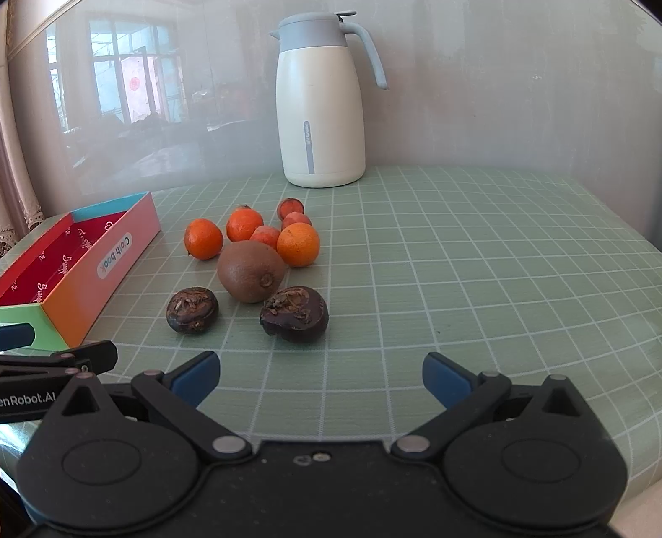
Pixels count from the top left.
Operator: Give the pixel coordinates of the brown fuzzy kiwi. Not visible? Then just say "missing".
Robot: [251, 271]
